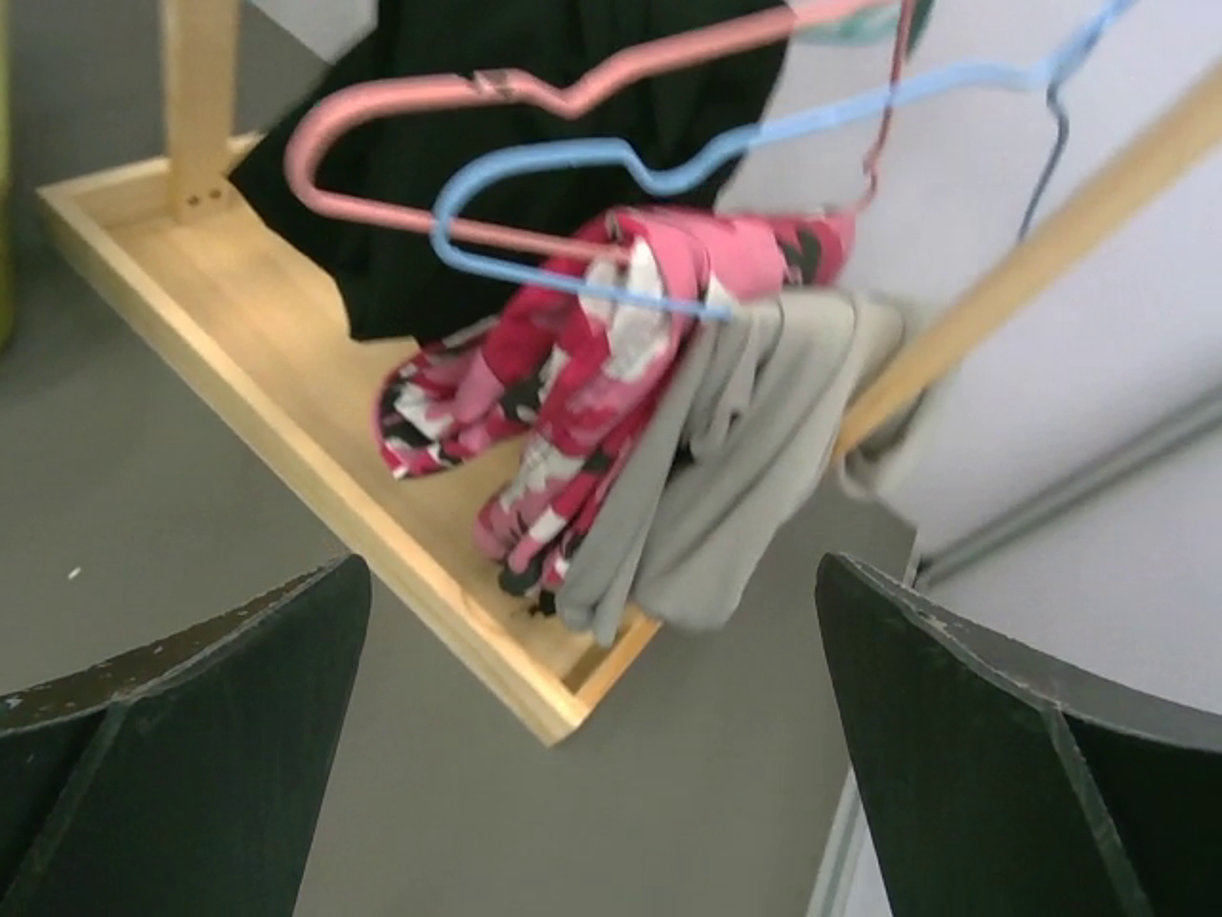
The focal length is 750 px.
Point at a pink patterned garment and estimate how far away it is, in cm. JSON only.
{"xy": [569, 371], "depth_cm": 33.9}
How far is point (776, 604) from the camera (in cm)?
71.6
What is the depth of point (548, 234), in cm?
35.9
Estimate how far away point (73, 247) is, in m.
0.57
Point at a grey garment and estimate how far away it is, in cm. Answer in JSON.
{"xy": [760, 390], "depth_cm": 34.5}
